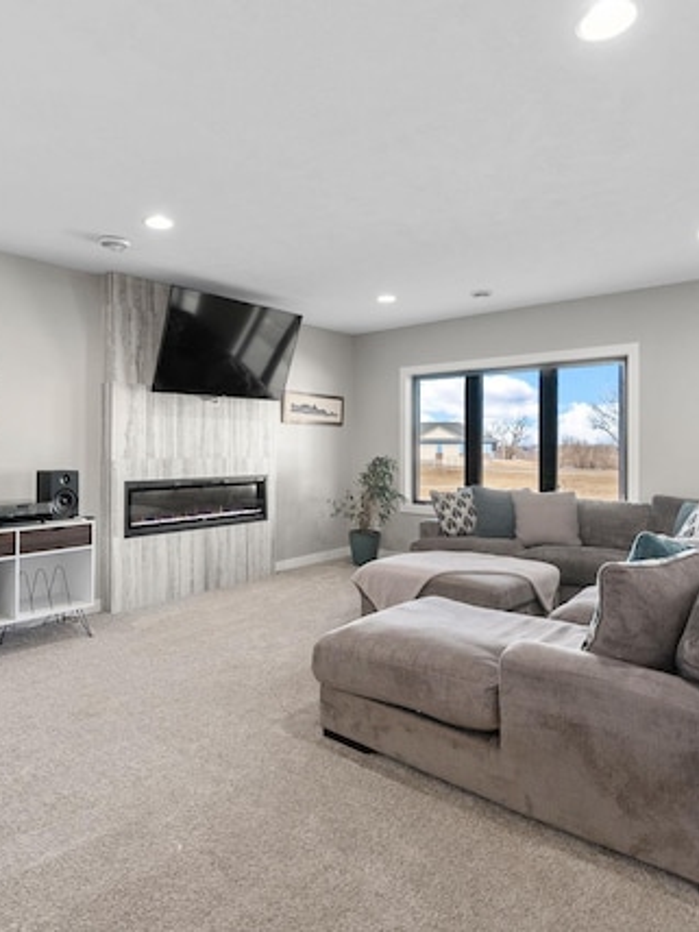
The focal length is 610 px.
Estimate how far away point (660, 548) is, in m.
2.391
